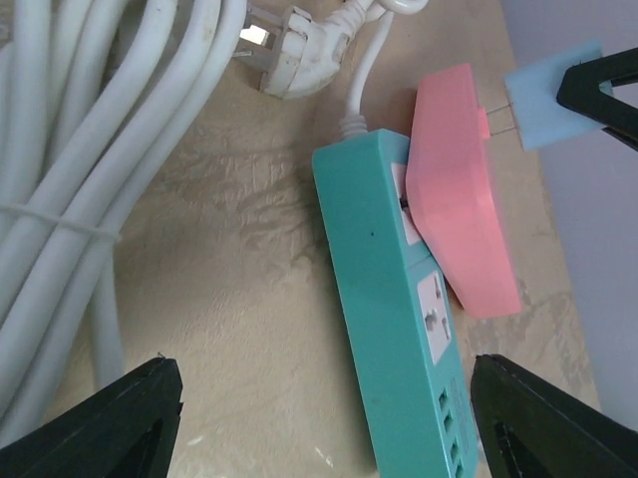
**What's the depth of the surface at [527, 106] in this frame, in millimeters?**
195 millimeters.

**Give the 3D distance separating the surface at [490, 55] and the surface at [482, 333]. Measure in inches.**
9.2 inches.

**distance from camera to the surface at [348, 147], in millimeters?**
154 millimeters.

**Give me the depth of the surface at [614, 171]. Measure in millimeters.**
390 millimeters.

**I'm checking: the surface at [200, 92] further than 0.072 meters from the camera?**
Yes.

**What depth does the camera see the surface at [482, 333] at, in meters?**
0.263 meters.

